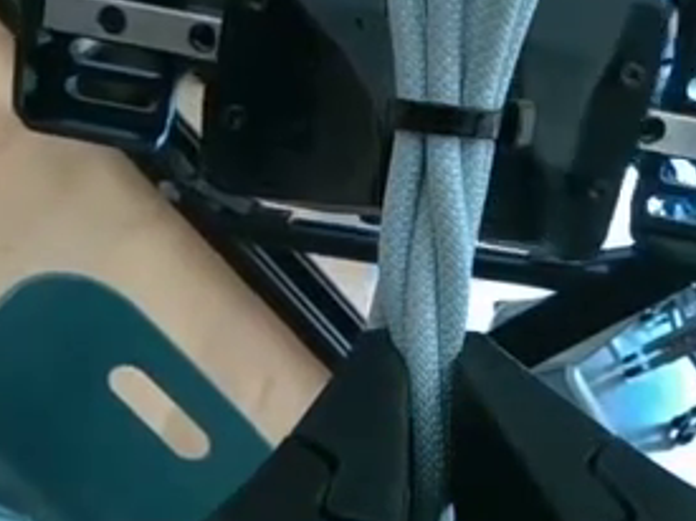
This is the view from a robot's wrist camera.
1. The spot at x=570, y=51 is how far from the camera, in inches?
6.6
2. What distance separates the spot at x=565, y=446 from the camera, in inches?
2.9
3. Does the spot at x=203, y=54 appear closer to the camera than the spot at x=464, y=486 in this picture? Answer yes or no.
No
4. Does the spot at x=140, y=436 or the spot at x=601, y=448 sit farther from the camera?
spot at x=140, y=436
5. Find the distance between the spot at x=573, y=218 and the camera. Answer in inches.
7.0
